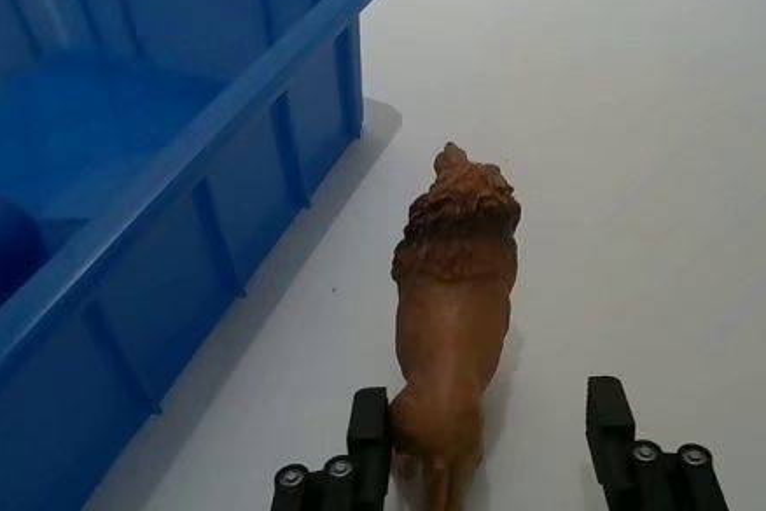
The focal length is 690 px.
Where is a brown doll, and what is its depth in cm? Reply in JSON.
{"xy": [455, 266], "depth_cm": 17.5}
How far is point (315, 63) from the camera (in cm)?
24.1
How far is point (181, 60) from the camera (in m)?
0.316
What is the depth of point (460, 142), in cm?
30.6
